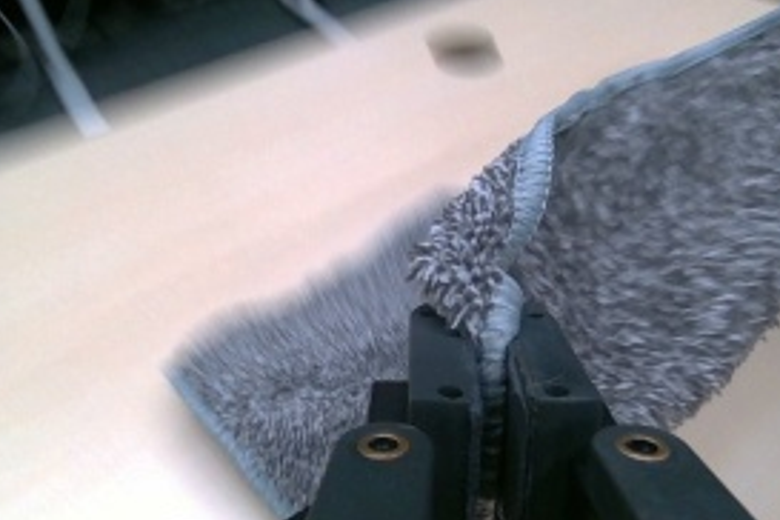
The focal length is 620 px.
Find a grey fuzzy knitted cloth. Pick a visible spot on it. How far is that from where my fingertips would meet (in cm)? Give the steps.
Where the fingertips would meet: pixel (479, 355), depth ≈ 11.2 cm
Grey fuzzy knitted cloth: pixel (690, 187), depth ≈ 17.1 cm
Ahead = object depth - fingertip depth = 17.1 - 11.2 = 5.9 cm
Right of the fingertips ≈ 6.4 cm
Down from the fingertips ≈ -4.3 cm
Total distance = √(ahead² + right² + down²) = √(5.9² + 6.4² + (-4.3)²) = 9.7 cm
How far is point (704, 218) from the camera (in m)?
0.169
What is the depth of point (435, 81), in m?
0.406
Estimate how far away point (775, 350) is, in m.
0.251
